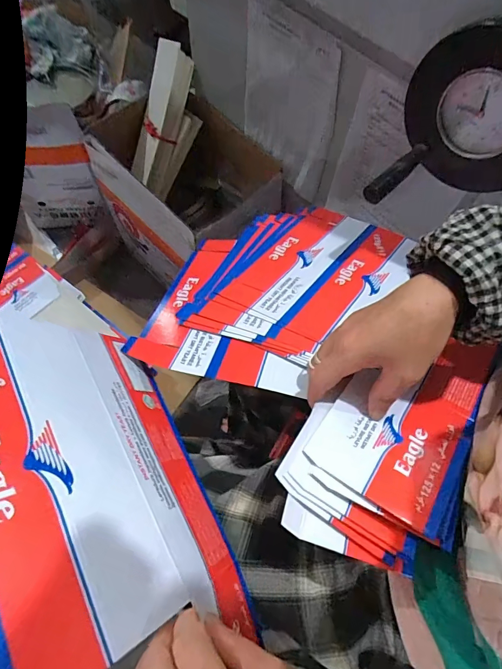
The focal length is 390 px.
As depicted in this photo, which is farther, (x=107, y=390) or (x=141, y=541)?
(x=107, y=390)

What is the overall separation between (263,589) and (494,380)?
0.896ft

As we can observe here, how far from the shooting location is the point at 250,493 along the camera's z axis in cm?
38.8

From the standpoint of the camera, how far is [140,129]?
34.90 inches

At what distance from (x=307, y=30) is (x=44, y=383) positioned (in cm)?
59.5

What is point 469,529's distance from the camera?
0.266 metres

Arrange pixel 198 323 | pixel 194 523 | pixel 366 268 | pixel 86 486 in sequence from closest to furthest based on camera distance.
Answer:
pixel 86 486 → pixel 194 523 → pixel 198 323 → pixel 366 268

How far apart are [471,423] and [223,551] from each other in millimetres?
234

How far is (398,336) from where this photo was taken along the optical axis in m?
0.281

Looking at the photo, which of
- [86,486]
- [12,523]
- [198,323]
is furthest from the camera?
[198,323]

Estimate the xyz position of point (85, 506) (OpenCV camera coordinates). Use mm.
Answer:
(-103, 107, 245)

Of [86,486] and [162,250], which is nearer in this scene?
[86,486]

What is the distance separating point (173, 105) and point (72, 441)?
816 mm

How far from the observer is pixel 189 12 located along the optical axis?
0.751 m

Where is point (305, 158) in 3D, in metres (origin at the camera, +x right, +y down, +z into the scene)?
(0.105, -0.337, 0.748)

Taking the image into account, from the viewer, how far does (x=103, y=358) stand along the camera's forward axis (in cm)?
34.9

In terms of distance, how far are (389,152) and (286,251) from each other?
0.897ft

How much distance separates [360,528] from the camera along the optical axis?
29.0 centimetres

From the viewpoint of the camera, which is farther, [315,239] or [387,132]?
[387,132]

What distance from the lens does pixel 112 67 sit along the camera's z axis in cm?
102.5

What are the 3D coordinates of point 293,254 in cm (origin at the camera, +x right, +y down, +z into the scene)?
(5.4, -10.2, 49.7)

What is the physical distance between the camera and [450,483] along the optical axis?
29.5cm

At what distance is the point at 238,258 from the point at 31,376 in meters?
0.297
